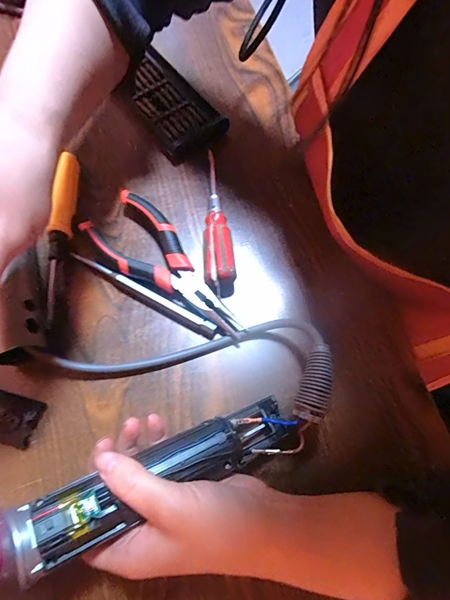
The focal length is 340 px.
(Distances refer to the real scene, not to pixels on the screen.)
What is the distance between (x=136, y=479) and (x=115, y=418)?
8.8 cm

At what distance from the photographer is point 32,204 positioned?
0.182 metres

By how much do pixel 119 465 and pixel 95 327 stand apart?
132 millimetres

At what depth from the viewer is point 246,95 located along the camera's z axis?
1.229ft

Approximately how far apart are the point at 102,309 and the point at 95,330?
1.8 cm

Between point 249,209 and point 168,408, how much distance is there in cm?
19.0

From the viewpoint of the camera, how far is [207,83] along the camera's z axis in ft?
1.243

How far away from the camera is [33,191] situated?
0.603 feet

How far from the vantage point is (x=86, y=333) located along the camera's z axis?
0.271 meters

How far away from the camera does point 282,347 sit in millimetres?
265

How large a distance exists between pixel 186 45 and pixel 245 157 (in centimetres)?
15.7

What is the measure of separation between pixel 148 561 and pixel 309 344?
179mm

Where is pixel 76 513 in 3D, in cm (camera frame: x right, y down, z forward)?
(-7.6, 10.9, 16.5)

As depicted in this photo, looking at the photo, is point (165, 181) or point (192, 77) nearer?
point (165, 181)

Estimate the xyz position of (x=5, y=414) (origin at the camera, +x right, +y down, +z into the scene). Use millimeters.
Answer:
(-151, 79, 231)

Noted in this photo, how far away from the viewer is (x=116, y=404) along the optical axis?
24.7 cm

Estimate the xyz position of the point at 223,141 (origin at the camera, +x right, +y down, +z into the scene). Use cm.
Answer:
(-0.1, -15.1, 34.9)

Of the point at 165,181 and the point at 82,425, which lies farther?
the point at 165,181

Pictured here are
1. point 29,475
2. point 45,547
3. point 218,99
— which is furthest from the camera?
point 218,99

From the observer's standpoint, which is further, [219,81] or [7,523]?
[219,81]

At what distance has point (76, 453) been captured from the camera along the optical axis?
233 millimetres

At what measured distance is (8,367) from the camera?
251 mm

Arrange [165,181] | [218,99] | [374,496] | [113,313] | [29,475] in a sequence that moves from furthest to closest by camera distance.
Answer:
[218,99] → [165,181] → [113,313] → [29,475] → [374,496]
